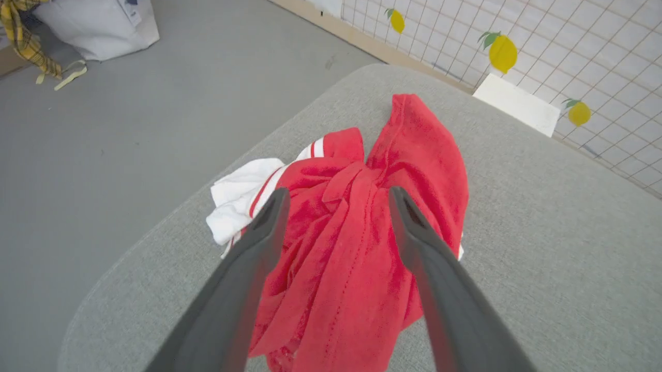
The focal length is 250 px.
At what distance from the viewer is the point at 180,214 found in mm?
246

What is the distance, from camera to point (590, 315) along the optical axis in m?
0.196

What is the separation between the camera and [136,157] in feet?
2.324

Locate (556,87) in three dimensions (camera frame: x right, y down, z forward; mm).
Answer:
(620, -242, 669)

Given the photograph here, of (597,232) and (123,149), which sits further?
(123,149)

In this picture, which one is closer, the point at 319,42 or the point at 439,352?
the point at 439,352

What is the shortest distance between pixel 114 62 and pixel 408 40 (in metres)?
1.080

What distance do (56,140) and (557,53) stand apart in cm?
142.5

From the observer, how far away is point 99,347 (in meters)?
0.187

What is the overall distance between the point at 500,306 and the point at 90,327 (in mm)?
336

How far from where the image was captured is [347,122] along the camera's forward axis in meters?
0.316

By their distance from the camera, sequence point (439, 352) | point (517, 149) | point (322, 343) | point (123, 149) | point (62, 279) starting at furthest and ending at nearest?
1. point (123, 149)
2. point (62, 279)
3. point (517, 149)
4. point (322, 343)
5. point (439, 352)

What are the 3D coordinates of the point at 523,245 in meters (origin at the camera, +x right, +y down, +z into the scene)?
(0.177, 0.064, 0.226)

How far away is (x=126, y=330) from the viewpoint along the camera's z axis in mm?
192

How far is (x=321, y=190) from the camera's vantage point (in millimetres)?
174

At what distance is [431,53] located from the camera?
2.755 feet

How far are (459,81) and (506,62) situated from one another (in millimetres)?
147

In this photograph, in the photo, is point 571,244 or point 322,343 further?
point 571,244

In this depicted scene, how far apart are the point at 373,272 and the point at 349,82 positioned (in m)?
0.309

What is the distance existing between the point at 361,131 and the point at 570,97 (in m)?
0.730

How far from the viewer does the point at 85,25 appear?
79.0 cm

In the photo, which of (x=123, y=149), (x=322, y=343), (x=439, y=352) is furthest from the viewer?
(x=123, y=149)

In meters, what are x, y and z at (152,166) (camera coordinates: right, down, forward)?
(-0.493, -0.028, 0.697)
